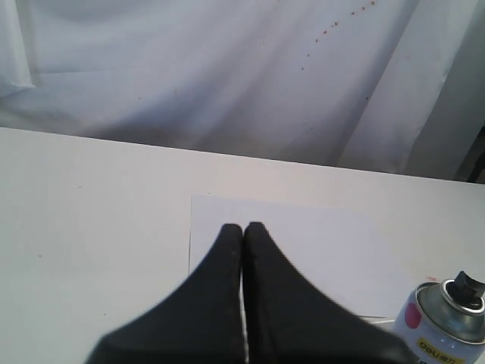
Say the move that gets the fingers lined up with the spray can. [inches] The move is 6.0 inches to the right and 5.7 inches down.
Is the gripper going to be short of the spray can even after moving 8 inches in the direction it points? No
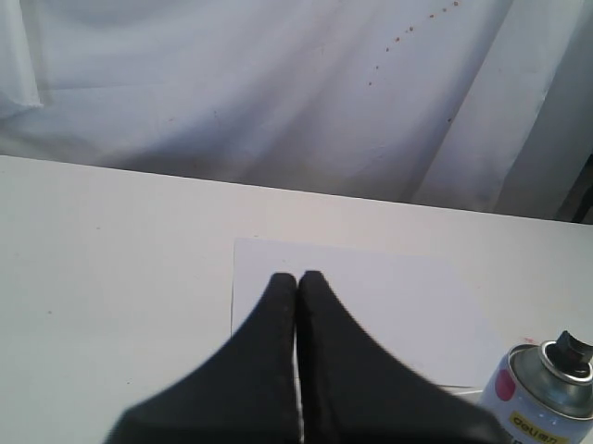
Say the move that gets the fingers lined up with the spray can. [inches] The move is 6.0 inches to the right and 5.7 inches down.
Is the gripper going to be short of the spray can even after moving 6.9 inches in the direction it points? No
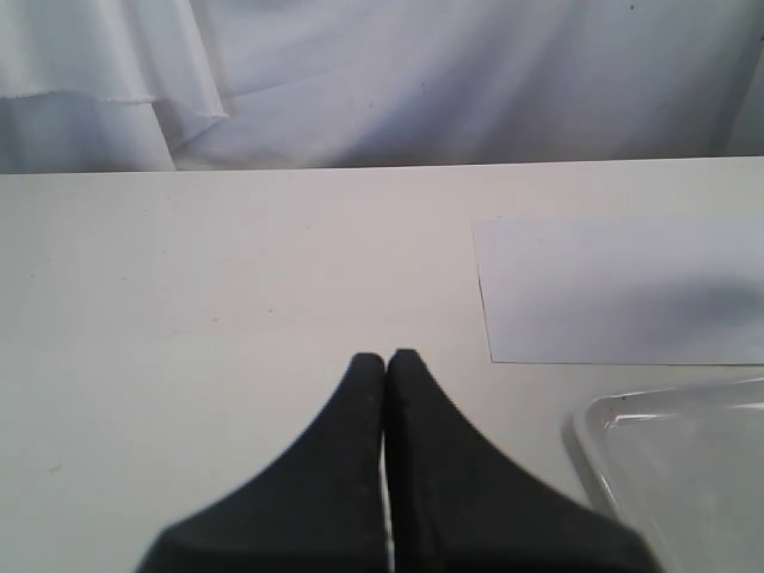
Is the gripper going to be short of the paper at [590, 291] even after moving 10 inches in the direction it points? Yes
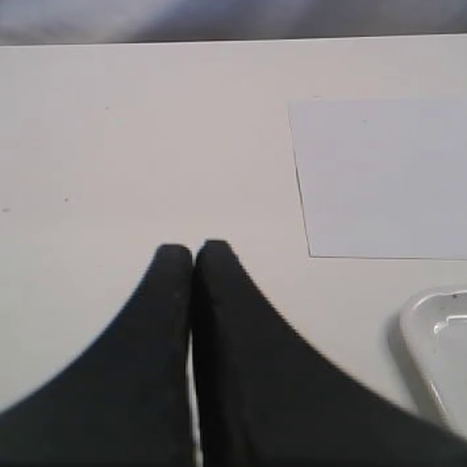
Is the gripper going to be short of the paper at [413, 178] even after moving 30 inches in the direction it points? No
